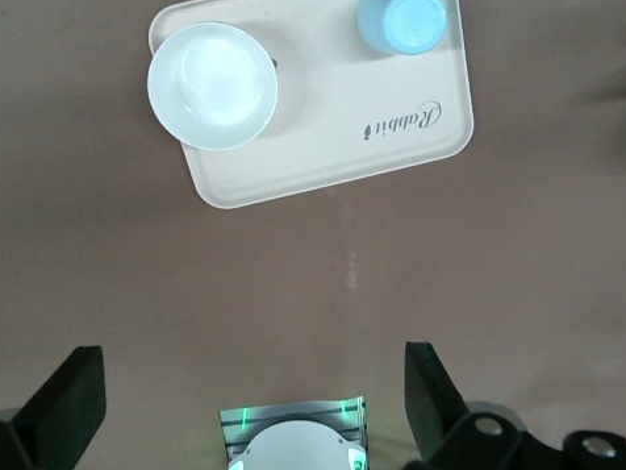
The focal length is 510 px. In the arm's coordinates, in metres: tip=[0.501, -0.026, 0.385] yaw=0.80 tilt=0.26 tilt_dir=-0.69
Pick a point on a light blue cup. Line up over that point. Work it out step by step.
Light blue cup: pixel (400, 16)
Going straight down, the gripper lands at: (269, 104)
Gap right in the image ≈ 0.112 m
Gap up in the image ≈ 0.082 m
Image right, in the arm's axes = (cos(yaw), sin(yaw)) = (cos(0.80), sin(0.80)) = (0.697, 0.717)
Image up, in the arm's axes = (-sin(yaw), cos(yaw)) = (-0.717, 0.697)
Move = gap right × image right + gap up × image up = 0.112 × (0.697, 0.717) + 0.082 × (-0.717, 0.697) = (0.019, 0.137) m
Target = tip + move = (0.501, -0.026) + (0.019, 0.137) = (0.520, 0.111) m
Length of the move = √(0.019² + 0.137²) = 0.138 m
Lined up to begin with (within 0.02 m)? 0.138 ≥ 0.02, so no
